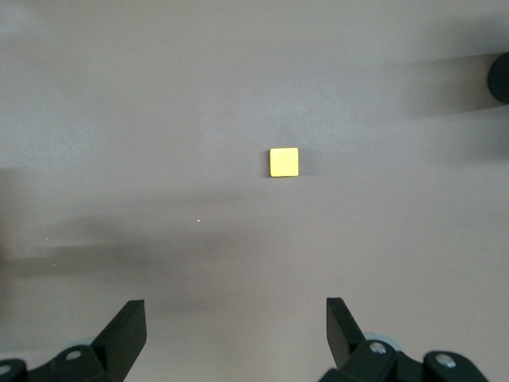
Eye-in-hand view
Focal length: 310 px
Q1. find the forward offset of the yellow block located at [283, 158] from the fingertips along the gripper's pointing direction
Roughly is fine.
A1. Roughly 0.40 metres ahead of the tips.

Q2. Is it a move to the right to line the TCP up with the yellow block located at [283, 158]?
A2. Yes

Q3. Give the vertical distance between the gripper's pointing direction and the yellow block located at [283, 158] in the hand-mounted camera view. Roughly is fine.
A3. A correction of 0.07 metres up.

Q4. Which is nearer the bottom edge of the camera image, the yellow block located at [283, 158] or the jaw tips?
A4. The jaw tips are closer to the bottom edge than the yellow block located at [283, 158].

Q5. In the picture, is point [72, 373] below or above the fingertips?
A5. Point [72, 373] appears below the fingertips in the picture.

